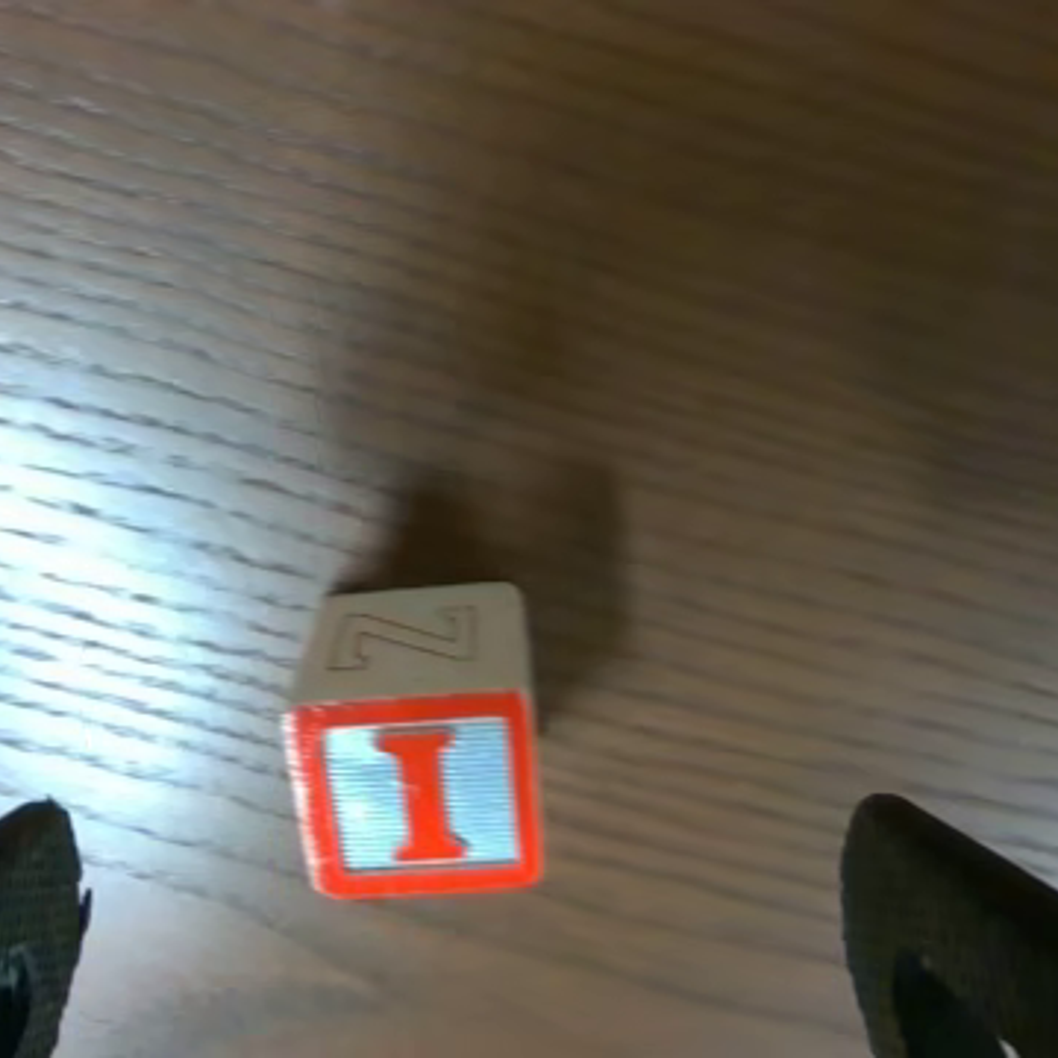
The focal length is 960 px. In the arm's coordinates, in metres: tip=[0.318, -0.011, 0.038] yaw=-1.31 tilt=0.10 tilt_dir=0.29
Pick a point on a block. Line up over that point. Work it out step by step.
Block: at (412, 762)
Spot straight below the gripper: (447, 748)
Error right in the picture: about -0.004 m
Error up in the picture: about -0.002 m
Picture right, in the arm's axes = (cos(yaw), sin(yaw)) = (cos(-1.31), sin(-1.31)) = (0.258, -0.966)
Picture up, in the arm's axes = (-sin(yaw), cos(yaw)) = (0.966, 0.258)
Move = error right * picture right + error up * picture up = -0.004 * (0.258, -0.966) + (-0.002) * (0.966, 0.258) = (-0.003, 0.003) m
Target = tip + move = (0.318, -0.011) + (-0.003, 0.003) = (0.315, -0.008) m
Distance to move = sqrt((-0.003)^2 + 0.003^2) = 0.004 m
Lined up before moving (within 0.02 m)? 0.004 < 0.02, so yes
